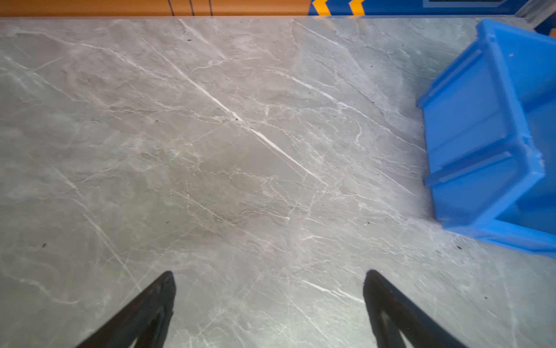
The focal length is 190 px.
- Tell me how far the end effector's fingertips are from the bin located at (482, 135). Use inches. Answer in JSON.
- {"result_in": 10.9}
